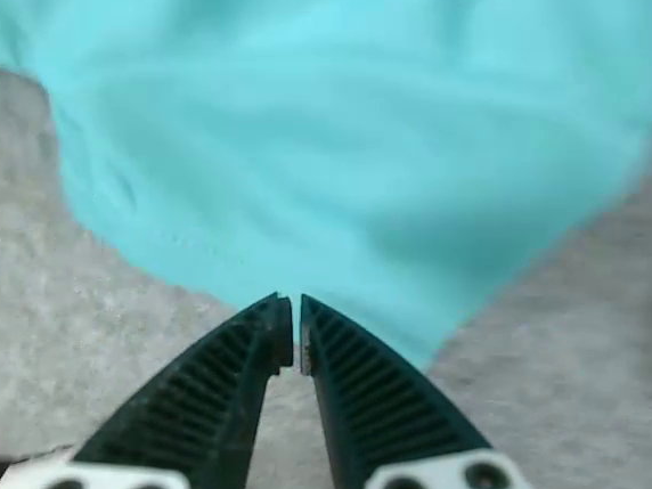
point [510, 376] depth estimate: 6.8in.
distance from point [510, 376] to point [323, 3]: 5.1in.
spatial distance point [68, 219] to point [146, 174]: 1.3in.
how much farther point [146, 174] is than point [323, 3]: 0.9in.
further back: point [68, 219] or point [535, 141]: Point [68, 219].
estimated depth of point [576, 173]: 5.4in.
